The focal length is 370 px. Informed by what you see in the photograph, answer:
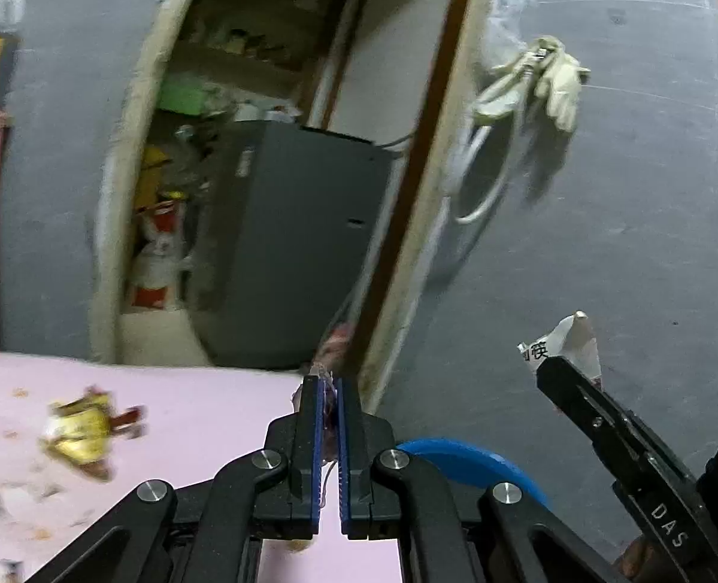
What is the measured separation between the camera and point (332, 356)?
1307 mm

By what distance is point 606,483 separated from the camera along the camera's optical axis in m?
0.56

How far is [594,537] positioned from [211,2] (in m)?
2.50

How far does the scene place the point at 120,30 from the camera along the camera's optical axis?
0.40 metres

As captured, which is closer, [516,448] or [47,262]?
[47,262]

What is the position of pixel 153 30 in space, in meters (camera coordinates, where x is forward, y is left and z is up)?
(0.438, 0.341, 0.454)

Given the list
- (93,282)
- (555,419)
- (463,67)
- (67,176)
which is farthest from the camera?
(463,67)

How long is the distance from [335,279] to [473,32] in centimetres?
92.7

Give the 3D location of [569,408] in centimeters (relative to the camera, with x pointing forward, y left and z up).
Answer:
(13.6, -9.3, -5.0)

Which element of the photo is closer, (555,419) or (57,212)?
(57,212)

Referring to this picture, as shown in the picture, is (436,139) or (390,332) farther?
(390,332)

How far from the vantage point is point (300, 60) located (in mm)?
1715

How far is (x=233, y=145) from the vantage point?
1151 millimetres

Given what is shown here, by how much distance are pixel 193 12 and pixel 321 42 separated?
72.4cm

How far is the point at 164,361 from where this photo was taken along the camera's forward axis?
1147 millimetres

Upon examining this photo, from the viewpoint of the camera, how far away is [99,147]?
472mm

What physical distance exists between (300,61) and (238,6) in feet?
1.59

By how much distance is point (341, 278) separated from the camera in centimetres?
130.7

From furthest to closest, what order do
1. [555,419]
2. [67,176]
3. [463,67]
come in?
[463,67]
[555,419]
[67,176]

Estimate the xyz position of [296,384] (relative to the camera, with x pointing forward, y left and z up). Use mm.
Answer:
(396, 68, -104)

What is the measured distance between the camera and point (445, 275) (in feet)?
3.27

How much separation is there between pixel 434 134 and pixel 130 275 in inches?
52.25

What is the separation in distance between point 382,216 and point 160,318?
1.00m
